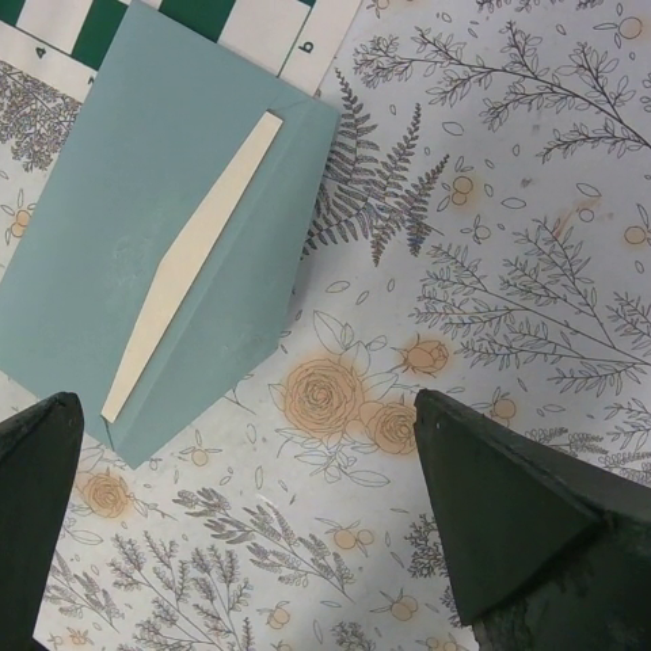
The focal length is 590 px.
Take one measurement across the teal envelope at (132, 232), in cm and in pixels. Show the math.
True size ≈ 15.2 cm
Edge pixels: (44, 191), (287, 305)
Apparent size = sqrt((287 - 44)^2 + (305 - 191)^2) = 268 px
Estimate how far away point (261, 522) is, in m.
0.322
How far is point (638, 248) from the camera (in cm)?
26.2
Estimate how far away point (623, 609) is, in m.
0.066
